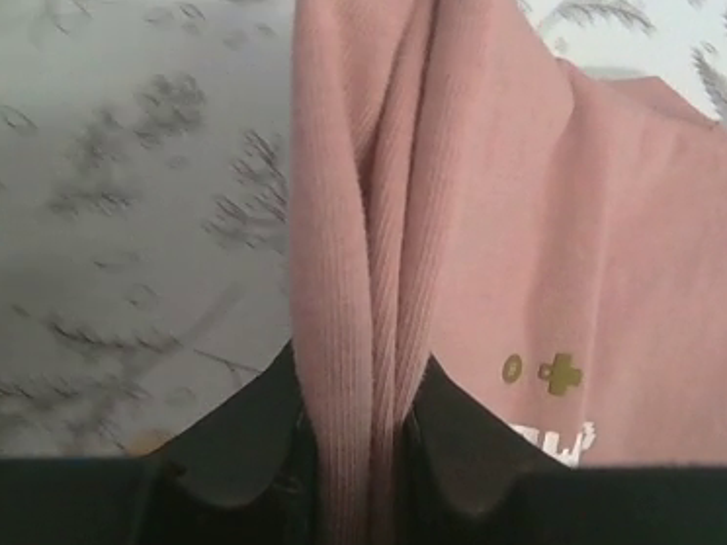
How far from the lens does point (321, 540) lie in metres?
0.092

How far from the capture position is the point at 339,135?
10.4 cm

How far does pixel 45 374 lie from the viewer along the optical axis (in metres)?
0.205

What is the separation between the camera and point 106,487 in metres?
0.034

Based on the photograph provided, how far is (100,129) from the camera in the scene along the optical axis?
20.5cm

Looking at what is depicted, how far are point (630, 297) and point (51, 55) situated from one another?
18.1 cm

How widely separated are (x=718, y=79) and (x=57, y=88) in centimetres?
21.2

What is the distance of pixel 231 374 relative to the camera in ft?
0.718

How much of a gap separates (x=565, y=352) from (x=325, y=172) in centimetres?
13.0

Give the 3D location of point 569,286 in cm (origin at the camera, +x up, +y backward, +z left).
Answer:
(-0.4, -20.7, -5.6)

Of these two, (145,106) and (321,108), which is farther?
(145,106)

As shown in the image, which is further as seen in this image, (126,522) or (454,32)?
(454,32)

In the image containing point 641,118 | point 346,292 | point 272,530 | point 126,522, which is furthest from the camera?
point 641,118

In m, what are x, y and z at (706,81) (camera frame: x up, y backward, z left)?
(0.066, -0.258, -0.118)

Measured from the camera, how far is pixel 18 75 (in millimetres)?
199

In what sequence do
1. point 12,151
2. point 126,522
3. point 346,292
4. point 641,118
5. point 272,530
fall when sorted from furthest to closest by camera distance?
point 641,118 → point 12,151 → point 346,292 → point 272,530 → point 126,522

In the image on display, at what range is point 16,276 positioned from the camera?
0.202 meters

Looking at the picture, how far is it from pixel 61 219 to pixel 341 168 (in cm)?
12.6

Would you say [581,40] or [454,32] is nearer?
[454,32]

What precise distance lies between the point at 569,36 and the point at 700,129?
2.10 inches

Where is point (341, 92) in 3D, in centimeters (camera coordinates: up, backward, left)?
(2.5, -10.5, 0.3)

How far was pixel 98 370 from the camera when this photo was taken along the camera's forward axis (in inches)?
8.22
